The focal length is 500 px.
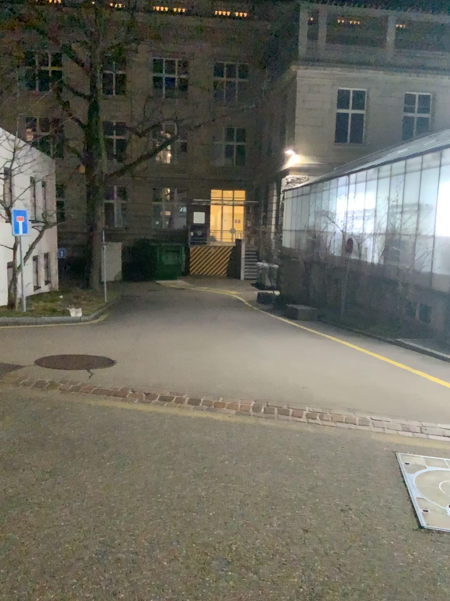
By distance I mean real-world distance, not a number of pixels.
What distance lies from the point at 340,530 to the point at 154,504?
1.12 metres

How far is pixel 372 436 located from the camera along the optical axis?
4.34 metres

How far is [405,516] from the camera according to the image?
10.2ft

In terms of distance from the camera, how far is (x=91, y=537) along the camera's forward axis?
2713 millimetres

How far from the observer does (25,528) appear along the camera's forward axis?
276 centimetres

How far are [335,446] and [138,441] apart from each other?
1611 millimetres

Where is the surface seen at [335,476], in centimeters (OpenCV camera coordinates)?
(80, 131, 359)

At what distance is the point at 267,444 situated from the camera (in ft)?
13.5

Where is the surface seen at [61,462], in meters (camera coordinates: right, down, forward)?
(-1.16, 1.20, 3.55)

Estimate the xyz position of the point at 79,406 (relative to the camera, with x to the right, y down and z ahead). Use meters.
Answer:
(-1.35, 1.05, 4.66)

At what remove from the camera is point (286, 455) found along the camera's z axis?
154 inches

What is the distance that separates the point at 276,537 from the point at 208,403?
2152mm

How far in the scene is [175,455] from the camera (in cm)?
379

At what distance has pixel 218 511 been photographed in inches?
120

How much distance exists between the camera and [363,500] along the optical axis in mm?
3279
